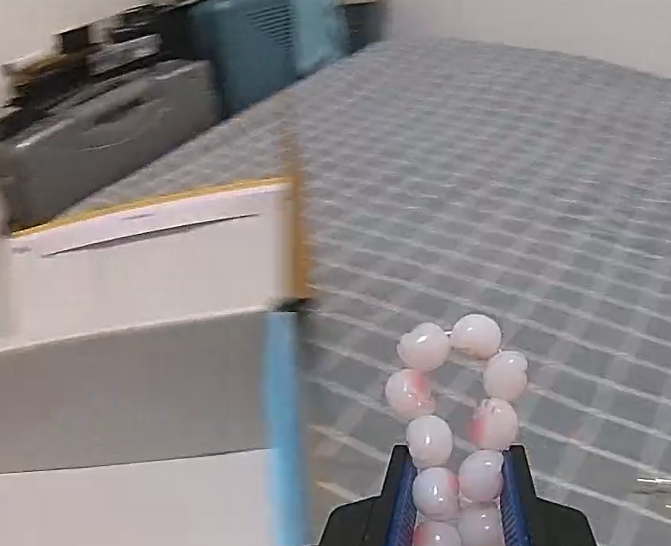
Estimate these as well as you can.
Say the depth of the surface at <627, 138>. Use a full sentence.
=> From the viewpoint of this photo, the surface at <627, 138> is 0.755 meters away.
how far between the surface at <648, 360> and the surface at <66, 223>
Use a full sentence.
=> The surface at <648, 360> and the surface at <66, 223> are 0.577 meters apart.
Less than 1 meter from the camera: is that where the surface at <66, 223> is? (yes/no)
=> Yes.
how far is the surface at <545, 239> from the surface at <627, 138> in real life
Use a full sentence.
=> The Euclidean distance from the surface at <627, 138> to the surface at <545, 239> measures 0.371 meters.
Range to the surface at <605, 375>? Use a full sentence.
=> The range from the camera to the surface at <605, 375> is 0.368 meters.
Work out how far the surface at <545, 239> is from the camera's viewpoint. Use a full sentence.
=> The image puts the surface at <545, 239> at a depth of 0.548 meters.
